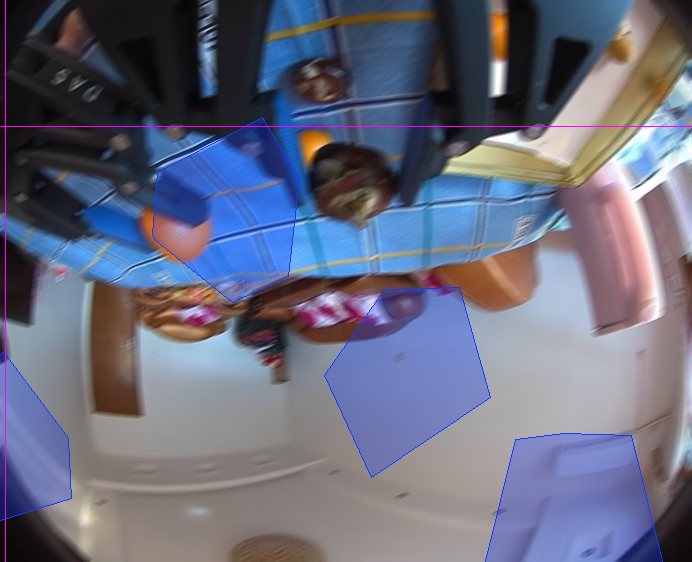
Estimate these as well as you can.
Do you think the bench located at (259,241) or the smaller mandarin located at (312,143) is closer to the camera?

smaller mandarin

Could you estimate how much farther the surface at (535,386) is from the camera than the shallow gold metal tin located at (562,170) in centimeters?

150.8

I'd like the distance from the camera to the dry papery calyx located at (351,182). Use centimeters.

11.0

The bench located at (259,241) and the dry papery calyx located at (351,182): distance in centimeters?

27.7

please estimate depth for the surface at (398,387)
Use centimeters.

274.2

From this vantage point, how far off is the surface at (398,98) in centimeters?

18.1

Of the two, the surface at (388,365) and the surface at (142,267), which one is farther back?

surface at (388,365)

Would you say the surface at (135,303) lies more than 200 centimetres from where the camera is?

yes

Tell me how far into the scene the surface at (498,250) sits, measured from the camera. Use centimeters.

37.0

